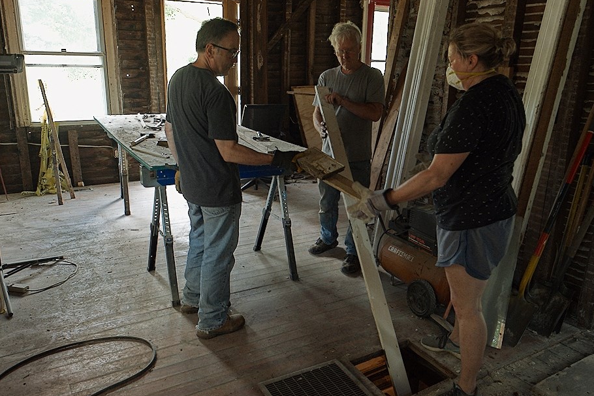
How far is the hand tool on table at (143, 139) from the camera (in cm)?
338.6
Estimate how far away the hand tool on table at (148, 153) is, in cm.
291.8
